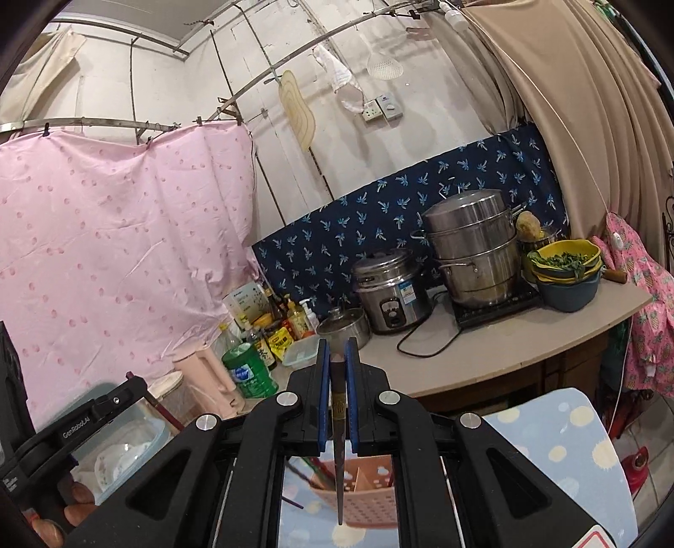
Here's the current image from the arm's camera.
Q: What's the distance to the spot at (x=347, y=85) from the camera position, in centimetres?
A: 76.1 centimetres.
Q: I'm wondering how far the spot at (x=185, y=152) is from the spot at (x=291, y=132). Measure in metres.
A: 0.531 metres.
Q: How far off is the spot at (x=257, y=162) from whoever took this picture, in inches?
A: 48.5 inches.
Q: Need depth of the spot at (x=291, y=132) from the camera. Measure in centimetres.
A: 114.0 centimetres.
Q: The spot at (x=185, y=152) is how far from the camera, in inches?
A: 35.7 inches.
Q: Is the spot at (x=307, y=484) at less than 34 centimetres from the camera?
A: No.
